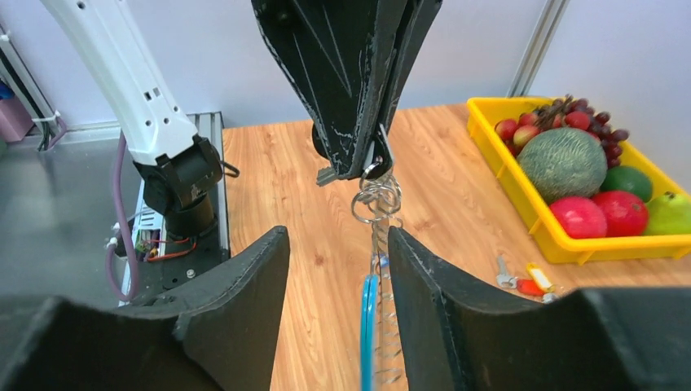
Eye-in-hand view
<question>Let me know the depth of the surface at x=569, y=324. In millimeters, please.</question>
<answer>37</answer>
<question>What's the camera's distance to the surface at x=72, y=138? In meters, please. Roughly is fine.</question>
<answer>0.64</answer>
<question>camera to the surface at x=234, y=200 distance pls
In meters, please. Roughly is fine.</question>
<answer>0.55</answer>
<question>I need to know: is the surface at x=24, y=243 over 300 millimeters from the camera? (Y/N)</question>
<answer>Y</answer>
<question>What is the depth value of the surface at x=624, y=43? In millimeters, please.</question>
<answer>633</answer>
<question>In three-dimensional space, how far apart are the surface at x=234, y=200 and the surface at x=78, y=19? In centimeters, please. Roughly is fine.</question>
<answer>31</answer>
